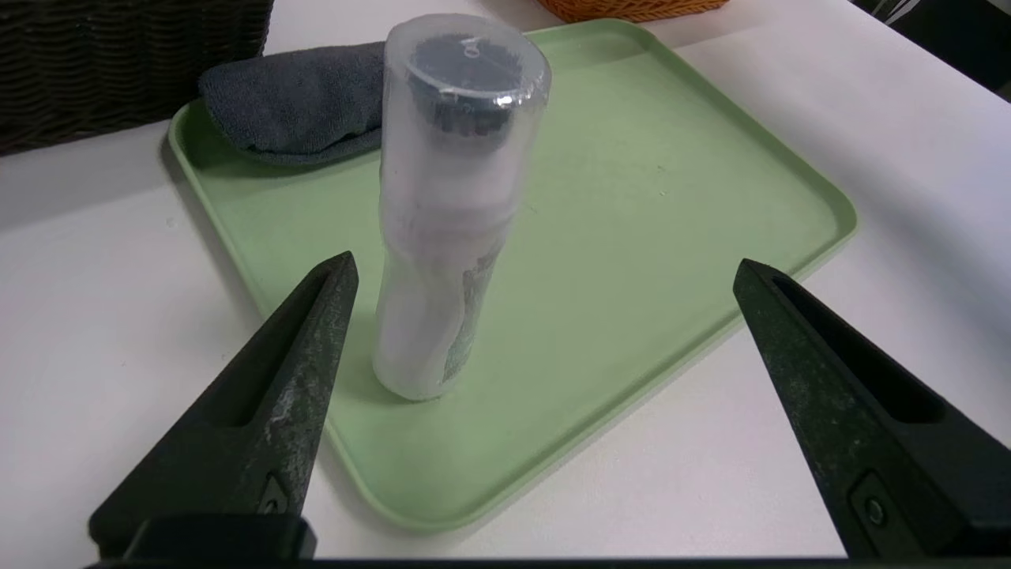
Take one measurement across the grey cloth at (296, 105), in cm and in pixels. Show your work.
Physical size: about 5.6 cm
Endpoints: (289, 52), (305, 164)
Size in the image = sqrt((305 - 289)^2 + (164 - 52)^2) = 113 px
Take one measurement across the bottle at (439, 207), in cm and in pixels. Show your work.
Physical size: about 3.7 cm
Endpoints: (380, 205), (516, 210)
Size in the image = sqrt((516 - 380)^2 + (210 - 205)^2) = 136 px
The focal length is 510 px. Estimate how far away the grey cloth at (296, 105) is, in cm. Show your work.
Depth = focal length * physical size / size in the image = 510 * 5.6 / 113 = 25.3 cm
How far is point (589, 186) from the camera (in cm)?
32.8
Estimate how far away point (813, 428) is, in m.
0.094
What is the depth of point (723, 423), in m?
0.252
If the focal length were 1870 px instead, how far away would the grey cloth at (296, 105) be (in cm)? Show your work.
Depth = focal length * physical size / size in the image = 1870 * 5.6 / 113 = 92.7 cm
